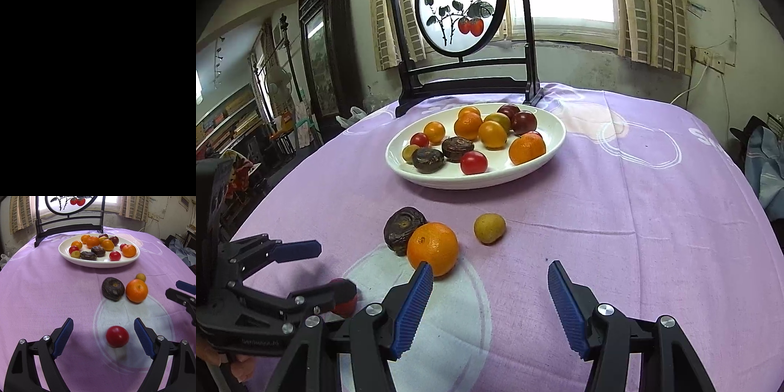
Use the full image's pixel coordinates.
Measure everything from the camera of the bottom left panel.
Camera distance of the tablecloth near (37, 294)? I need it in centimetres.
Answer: 16.9 cm
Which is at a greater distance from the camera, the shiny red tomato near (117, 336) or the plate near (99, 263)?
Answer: the plate
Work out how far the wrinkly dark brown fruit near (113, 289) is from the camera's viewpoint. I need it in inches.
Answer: 6.3 in
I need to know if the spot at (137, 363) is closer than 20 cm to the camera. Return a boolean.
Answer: true
